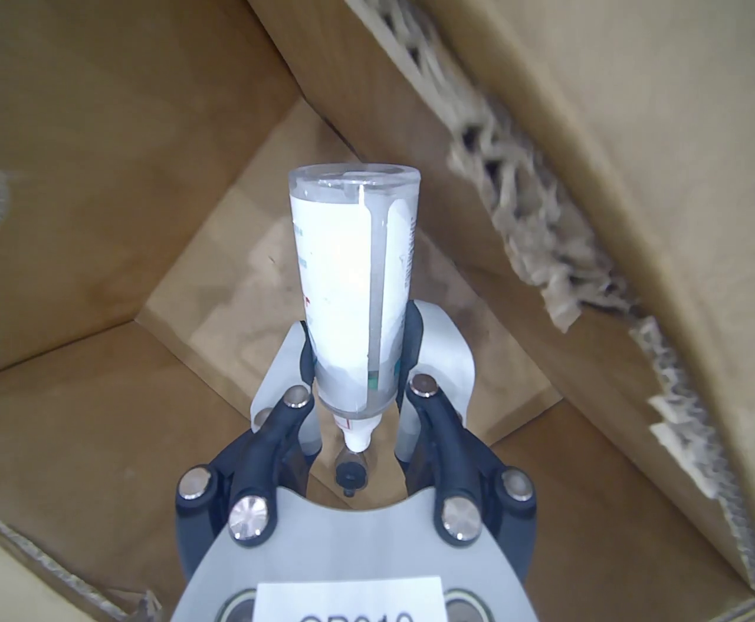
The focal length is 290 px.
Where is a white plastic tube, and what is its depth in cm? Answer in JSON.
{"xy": [355, 214], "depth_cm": 7.6}
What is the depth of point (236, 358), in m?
0.23
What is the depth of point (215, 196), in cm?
18.7
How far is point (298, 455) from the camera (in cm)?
8.0
